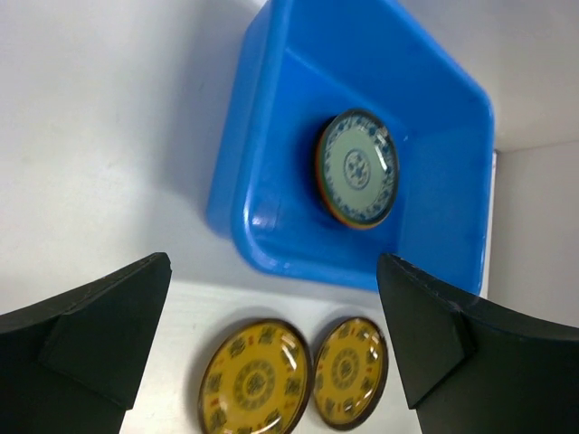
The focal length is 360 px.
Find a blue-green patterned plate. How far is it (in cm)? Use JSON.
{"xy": [356, 158], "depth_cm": 46.6}
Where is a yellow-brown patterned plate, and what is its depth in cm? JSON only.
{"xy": [258, 379], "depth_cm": 39.9}
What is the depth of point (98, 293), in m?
0.096
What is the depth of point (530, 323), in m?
0.076
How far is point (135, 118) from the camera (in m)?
0.327
